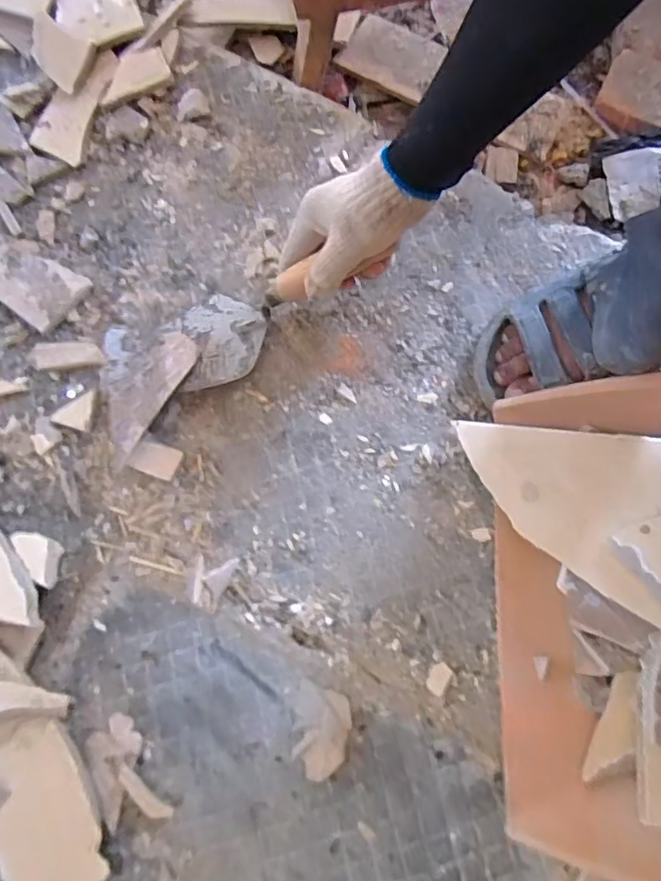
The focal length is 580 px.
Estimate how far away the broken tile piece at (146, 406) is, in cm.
56.0
